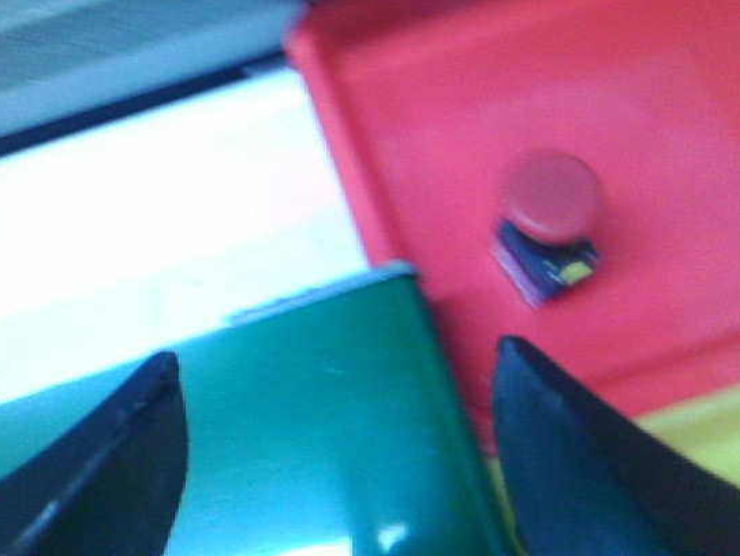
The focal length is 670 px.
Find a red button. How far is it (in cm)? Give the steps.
Position in the image: (550, 193)
Endpoints: (507, 174), (596, 219)
Apparent span = √((596 − 507)² + (219 − 174)²) = 100 px
Actual span ≈ 3.8 cm
Depth = focal length × actual span ÷ apparent span = 670 × 3.8 ÷ 100 = 25.5 cm
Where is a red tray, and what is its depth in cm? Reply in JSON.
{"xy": [602, 36], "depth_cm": 38.5}
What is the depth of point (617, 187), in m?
0.346
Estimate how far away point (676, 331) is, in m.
0.309
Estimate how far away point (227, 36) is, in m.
0.380
